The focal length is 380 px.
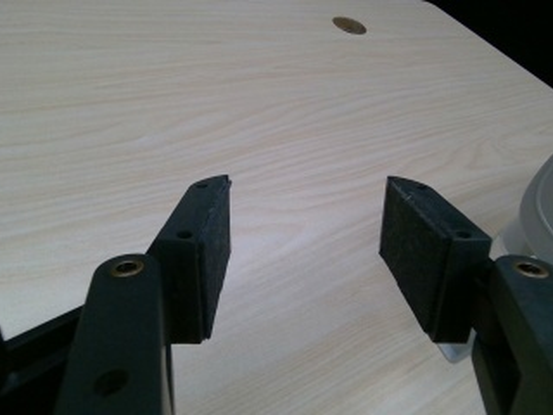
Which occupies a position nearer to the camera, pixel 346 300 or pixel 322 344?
pixel 322 344

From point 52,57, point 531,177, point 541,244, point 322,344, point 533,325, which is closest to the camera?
point 533,325

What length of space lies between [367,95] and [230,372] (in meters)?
0.318

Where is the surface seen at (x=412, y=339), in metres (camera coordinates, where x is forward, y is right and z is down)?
(0.231, 0.085, 0.082)

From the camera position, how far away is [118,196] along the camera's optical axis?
0.824 feet

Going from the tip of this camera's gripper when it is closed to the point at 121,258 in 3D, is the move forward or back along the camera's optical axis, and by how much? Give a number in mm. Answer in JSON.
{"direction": "back", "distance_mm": 34}

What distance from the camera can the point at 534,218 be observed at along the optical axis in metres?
0.161

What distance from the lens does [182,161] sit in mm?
284

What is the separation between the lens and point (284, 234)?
0.261m

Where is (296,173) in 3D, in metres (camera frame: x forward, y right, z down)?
(0.302, 0.016, -0.027)

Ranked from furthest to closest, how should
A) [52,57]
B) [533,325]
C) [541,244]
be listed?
[52,57], [541,244], [533,325]

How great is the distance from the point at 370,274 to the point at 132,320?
0.216m

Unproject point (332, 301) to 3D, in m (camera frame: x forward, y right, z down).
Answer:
(0.236, 0.035, 0.059)

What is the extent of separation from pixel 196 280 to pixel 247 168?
218 mm

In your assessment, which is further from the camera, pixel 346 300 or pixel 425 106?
pixel 425 106

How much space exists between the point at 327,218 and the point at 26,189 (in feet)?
0.661

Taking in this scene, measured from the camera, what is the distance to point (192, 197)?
99 mm

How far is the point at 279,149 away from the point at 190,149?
73 millimetres

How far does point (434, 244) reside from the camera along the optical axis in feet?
0.272

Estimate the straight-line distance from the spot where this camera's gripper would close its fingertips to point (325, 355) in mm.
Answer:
132

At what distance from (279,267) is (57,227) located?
0.450 ft

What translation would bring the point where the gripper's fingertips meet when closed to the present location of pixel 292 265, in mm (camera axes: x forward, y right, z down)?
(135, -1, 36)

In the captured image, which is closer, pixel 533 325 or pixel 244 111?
pixel 533 325

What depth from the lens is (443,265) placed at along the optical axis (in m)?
0.081

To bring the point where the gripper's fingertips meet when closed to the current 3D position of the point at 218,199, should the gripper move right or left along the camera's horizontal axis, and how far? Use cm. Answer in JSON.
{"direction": "left", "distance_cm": 2.7}

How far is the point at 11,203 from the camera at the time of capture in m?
0.231

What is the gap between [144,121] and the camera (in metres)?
0.302
